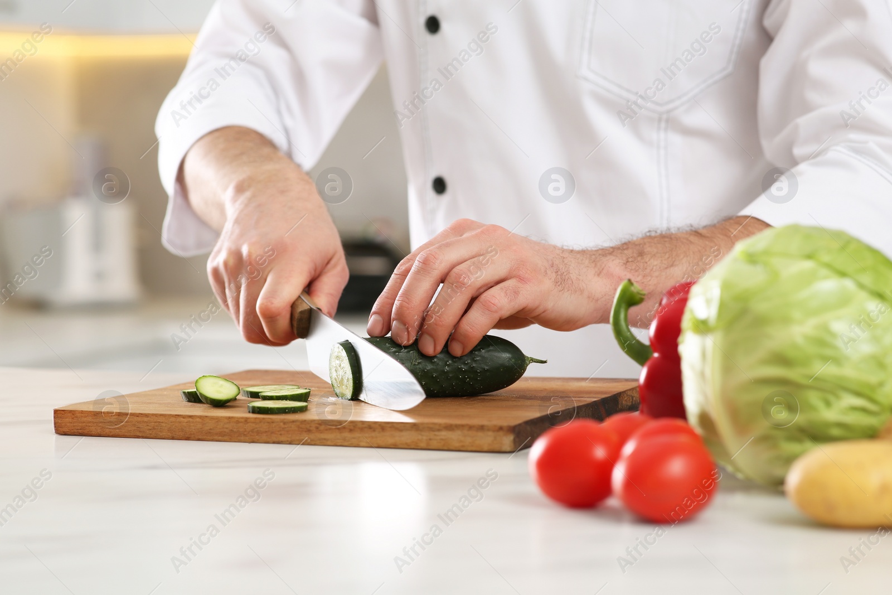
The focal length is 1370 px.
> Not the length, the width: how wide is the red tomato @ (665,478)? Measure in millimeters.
55
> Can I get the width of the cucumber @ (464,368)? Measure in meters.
0.046
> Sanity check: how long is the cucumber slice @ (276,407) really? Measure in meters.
0.041
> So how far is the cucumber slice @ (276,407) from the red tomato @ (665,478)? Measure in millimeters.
330
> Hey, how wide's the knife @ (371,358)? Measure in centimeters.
3.8
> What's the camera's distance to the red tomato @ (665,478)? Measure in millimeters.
686
